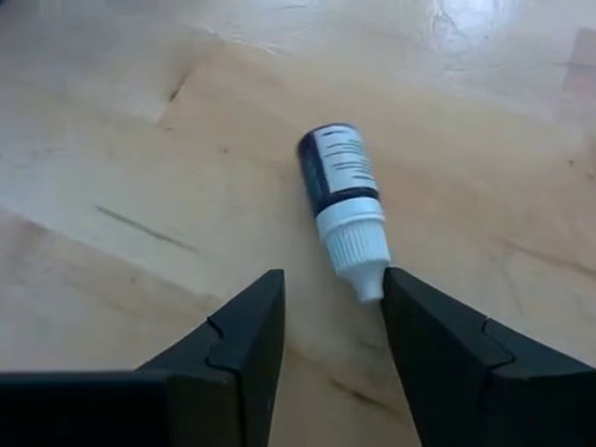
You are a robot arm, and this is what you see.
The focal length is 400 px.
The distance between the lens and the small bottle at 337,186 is 3.9 inches.
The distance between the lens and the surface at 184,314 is 4.4 inches.
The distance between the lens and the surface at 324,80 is 5.3 inches.
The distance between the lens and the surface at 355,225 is 3.8 inches.
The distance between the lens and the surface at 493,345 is 2.5 inches.
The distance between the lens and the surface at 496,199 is 4.5 inches.
